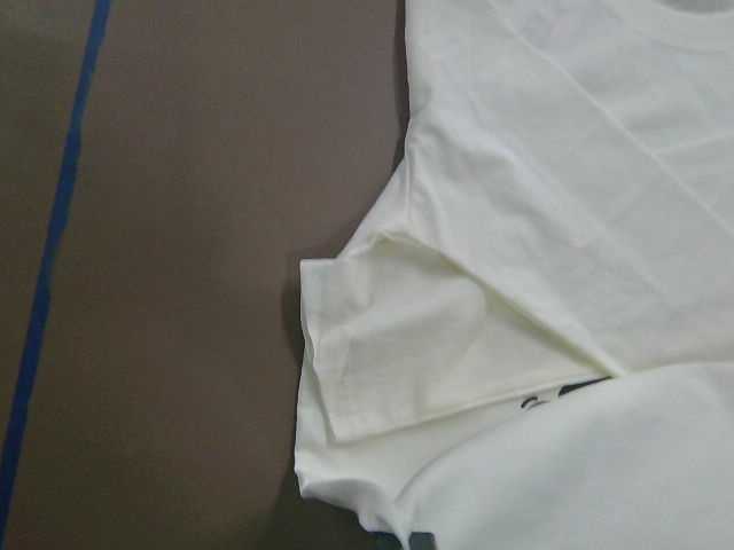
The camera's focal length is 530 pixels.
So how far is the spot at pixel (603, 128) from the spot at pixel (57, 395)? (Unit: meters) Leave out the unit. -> 0.391
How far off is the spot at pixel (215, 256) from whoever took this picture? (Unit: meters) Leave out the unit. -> 0.336
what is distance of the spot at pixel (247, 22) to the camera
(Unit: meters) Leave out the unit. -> 0.351
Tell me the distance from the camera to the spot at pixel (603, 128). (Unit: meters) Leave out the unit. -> 0.368
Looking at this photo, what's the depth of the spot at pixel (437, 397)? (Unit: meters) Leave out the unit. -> 0.334
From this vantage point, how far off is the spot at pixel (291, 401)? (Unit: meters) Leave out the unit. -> 0.331
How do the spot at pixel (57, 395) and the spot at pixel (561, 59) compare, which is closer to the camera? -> spot at pixel (57, 395)
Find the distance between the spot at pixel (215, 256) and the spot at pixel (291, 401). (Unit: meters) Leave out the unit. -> 0.103
